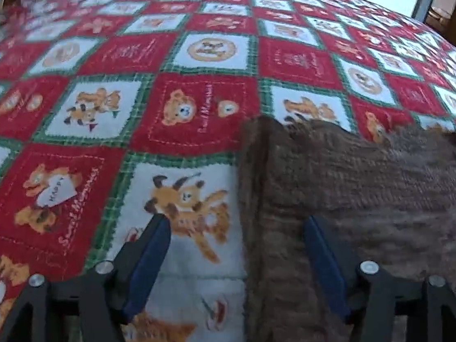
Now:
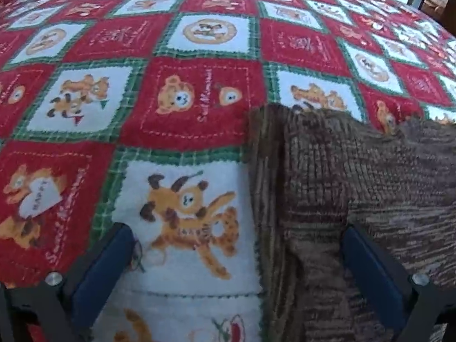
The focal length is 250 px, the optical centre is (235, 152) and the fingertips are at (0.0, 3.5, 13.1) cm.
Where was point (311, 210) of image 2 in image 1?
[285, 209]
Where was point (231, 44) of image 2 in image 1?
[230, 62]
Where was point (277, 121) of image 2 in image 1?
[264, 132]
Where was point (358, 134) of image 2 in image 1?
[344, 143]
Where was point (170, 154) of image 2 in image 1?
[173, 159]
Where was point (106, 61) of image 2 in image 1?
[117, 75]
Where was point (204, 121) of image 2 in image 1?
[204, 131]
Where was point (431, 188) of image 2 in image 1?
[414, 194]
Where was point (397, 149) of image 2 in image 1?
[383, 158]
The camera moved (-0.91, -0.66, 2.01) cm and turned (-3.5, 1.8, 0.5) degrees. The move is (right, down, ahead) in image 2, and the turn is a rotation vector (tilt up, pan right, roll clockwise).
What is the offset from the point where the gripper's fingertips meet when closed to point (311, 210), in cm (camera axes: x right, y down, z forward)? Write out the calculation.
Same point in image 1: (285, 209)
Lens distortion: too large to triangulate
Depth ~ 11.1 cm
Right of the camera ~ 3.5 cm
Down from the camera ~ 2.7 cm
Offset = (right, down, depth) - fingertips = (3.5, 2.7, 11.1) - (0.0, 3.5, 13.1) = (3.5, -0.8, -2.0) cm
Would the fingertips close on that exact spot? maybe
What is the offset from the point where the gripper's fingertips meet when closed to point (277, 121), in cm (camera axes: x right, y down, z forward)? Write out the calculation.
Same point in image 1: (264, 132)
Lens distortion: small
With the camera's turn undone = (264, 132) rotated by (3.5, -1.8, -0.5) degrees = (256, 116)
Shift in x = 256 - 277 = -21 px
Pixels from centre = 256 - 235 = 21 px
Depth = (focal length * move right - pixels from centre * move ahead) / shift = (250 * (-0.91) - 21 * 2.01) / (-21) = (-227.5 - 42.21) / (-21) = -269.71 / (-21) = 12.8 cm
Right of the camera = (x - centre x) * depth / focal length = (277 - 235) * 12.8 / 250 = 2.2 cm
Down from the camera = (y - centre y) * depth / focal length = (121 - 152) * 12.8 / 250 = -1.6 cm
Offset = (right, down, depth) - fingertips = (2.2, -1.6, 12.8) - (0.0, 3.5, 13.1) = (2.2, -5.1, -0.3) cm
Would the fingertips close on that exact spot? no
